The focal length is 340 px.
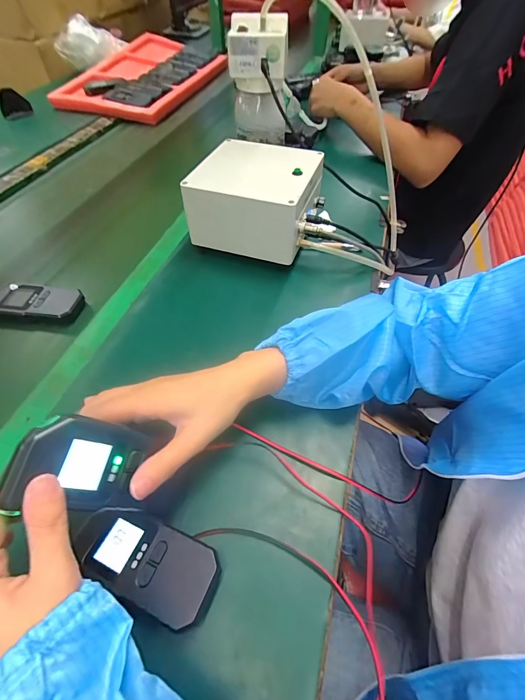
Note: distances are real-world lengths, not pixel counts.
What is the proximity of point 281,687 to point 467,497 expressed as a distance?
0.216 metres

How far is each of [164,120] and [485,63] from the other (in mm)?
707

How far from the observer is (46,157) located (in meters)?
0.711

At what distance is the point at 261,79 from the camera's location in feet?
1.583

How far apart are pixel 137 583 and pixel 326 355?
231 mm

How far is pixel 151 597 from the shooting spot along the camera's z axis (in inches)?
9.42

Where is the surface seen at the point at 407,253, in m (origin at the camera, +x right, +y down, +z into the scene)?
(0.394, -0.264, 0.921)

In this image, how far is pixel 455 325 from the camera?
307mm

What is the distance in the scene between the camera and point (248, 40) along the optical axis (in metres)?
0.465

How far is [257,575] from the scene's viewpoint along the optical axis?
27.0 cm

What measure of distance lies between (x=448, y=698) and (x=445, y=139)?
77.0cm

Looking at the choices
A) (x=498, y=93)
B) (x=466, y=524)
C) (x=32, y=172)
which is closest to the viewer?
(x=466, y=524)

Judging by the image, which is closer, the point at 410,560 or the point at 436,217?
the point at 410,560

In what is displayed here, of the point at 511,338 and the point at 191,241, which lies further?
the point at 191,241

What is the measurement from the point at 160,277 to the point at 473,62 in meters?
0.655

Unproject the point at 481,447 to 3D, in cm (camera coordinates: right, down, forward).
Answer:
(19.6, 8.8, 30.2)

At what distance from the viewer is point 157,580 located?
24.5 cm

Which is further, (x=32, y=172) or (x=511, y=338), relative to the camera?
(x=32, y=172)

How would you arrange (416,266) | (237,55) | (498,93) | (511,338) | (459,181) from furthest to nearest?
(416,266), (459,181), (498,93), (237,55), (511,338)

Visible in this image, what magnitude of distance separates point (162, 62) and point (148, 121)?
330mm

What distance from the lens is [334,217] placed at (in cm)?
57.9

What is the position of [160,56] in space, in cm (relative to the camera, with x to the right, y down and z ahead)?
(-31.4, -90.1, 103.8)

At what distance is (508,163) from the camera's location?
2.625ft
